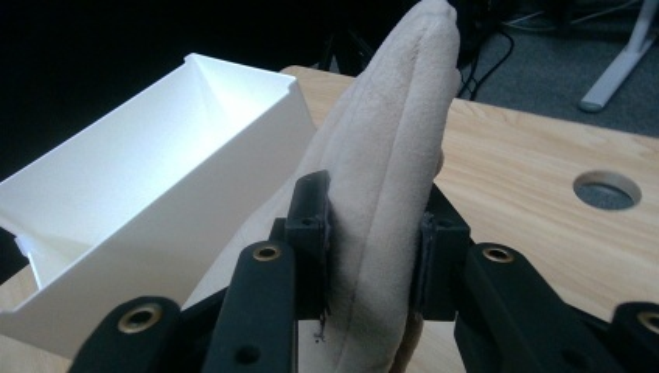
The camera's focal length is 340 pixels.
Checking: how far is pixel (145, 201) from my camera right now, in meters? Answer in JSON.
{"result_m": 0.455}
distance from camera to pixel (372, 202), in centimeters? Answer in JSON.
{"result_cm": 8.2}
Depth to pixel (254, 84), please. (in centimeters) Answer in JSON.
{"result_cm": 37.0}
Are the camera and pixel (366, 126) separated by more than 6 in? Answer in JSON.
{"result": false}
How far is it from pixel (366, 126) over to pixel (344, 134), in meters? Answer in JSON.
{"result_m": 0.007}
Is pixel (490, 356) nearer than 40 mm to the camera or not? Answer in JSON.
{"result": false}
